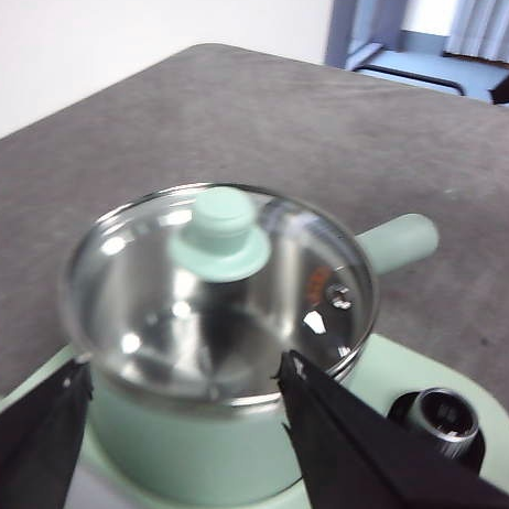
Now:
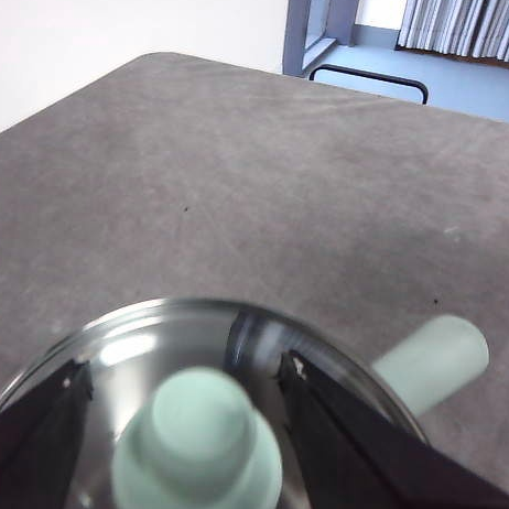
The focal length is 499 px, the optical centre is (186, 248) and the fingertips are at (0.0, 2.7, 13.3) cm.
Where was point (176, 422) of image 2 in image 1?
[212, 204]
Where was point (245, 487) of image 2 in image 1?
[248, 252]
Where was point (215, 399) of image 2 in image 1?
[235, 197]
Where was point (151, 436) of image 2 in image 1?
[197, 213]
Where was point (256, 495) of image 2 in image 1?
[253, 256]
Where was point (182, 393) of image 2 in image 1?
[216, 194]
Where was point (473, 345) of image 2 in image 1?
[425, 230]
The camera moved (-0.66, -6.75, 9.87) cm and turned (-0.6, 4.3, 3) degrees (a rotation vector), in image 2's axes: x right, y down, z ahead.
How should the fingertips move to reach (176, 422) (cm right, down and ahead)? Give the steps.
Match in image 1: (212, 204)
Lens distortion: small
Without the rotation = (212, 204) rotated by (0.6, -4.3, -3) degrees = (172, 198)
Shift in y = 198 - 422 = -224 px
Pixels from centre = 198 - 248 = -50 px
Depth = (focal length * move down - pixels from centre * move ahead) / shift = (499 * (-6.75) - (-50) * 9.87) / (-224) = (-3368.25 - (-493.5)) / (-224) = -2874.75 / (-224) = 12.8 cm
Right of the camera = (x - centre x) * depth / focal length = (176 - 186) * 12.8 / 499 = -0.3 cm
Down from the camera = (y - centre y) * depth / focal length = (422 - 248) * 12.8 / 499 = 4.5 cm
Offset = (right, down, depth) - fingertips = (-0.3, 4.5, 12.8) - (0.0, 2.7, 13.3) = (-0.3, 1.8, -0.5) cm
Between the fingers? maybe
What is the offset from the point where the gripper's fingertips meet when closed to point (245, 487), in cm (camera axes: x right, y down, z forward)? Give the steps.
Match in image 1: (248, 252)
Lens distortion: small
Without the rotation = (248, 252) rotated by (0.6, -4.3, -3) degrees = (210, 245)
Shift in y = 245 - 487 = -242 px
Pixels from centre = 245 - 248 = -3 px
Depth = (focal length * move down - pixels from centre * move ahead) / shift = (499 * (-6.75) - (-3) * 9.87) / (-242) = (-3368.25 - (-29.61)) / (-242) = -3338.64 / (-242) = 13.8 cm
Right of the camera = (x - centre x) * depth / focal length = (245 - 186) * 13.8 / 499 = 1.6 cm
Down from the camera = (y - centre y) * depth / focal length = (487 - 248) * 13.8 / 499 = 6.6 cm
Offset = (right, down, depth) - fingertips = (1.6, 6.6, 13.8) - (0.0, 2.7, 13.3) = (1.6, 3.9, 0.5) cm
Between the fingers? no
